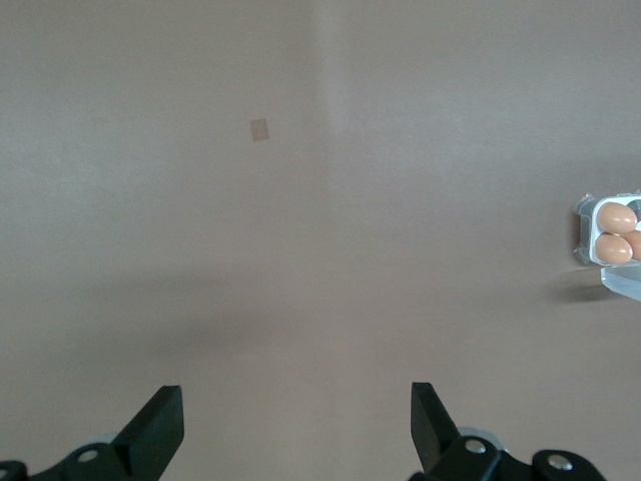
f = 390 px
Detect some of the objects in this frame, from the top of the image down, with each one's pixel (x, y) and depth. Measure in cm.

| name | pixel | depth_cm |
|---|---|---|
| brown egg | [617, 217] | 54.4 |
| clear plastic egg carton | [610, 226] | 55.1 |
| brown egg | [609, 248] | 55.7 |

